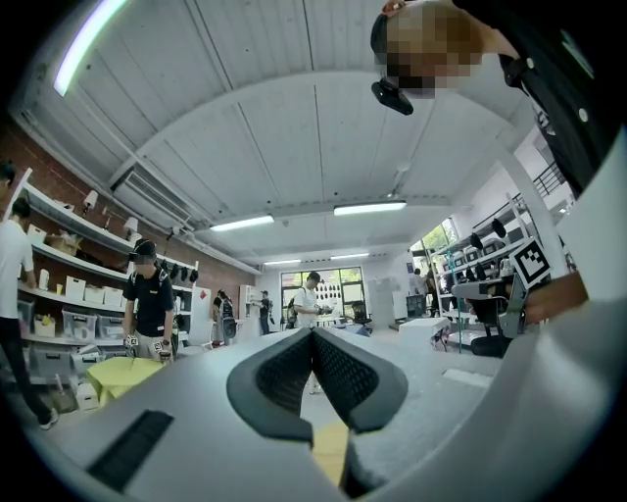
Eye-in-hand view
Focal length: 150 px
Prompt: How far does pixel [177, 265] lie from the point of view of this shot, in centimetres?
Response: 204.5 cm

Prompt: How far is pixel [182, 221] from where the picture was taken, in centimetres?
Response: 217.5 cm

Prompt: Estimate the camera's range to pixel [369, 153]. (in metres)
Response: 1.663 m

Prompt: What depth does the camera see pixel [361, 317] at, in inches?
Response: 206.6 in

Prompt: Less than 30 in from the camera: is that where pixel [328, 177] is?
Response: no

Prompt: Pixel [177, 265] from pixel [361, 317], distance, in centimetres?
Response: 576.5 cm

